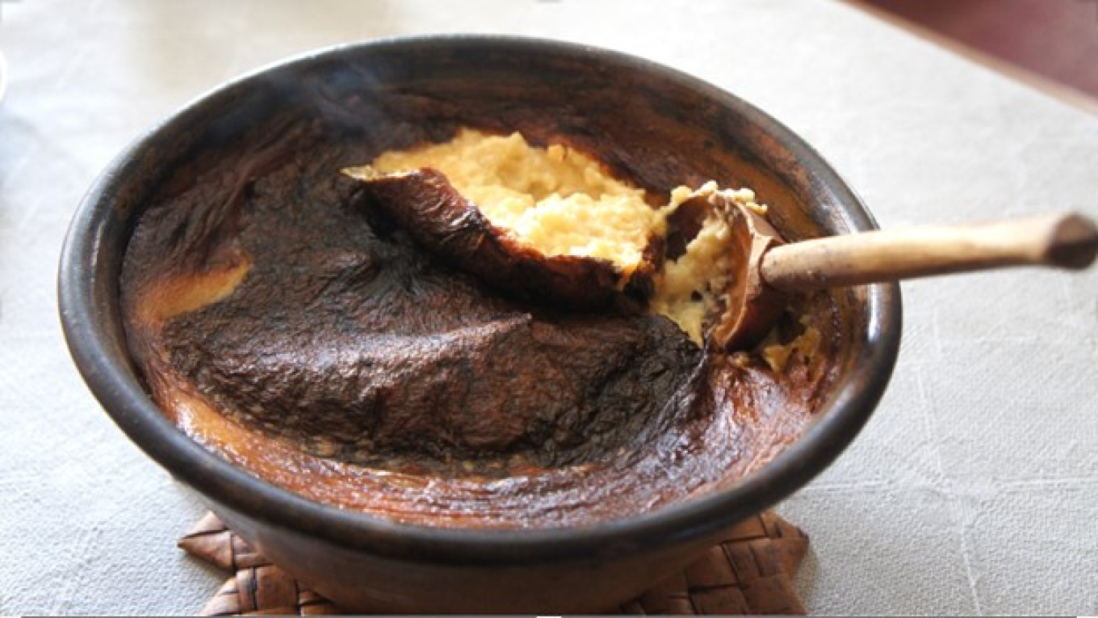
How long is the straw trivet from one end to the other? Measure in centimeters.
Answer: My estimate is 18.9 centimeters.
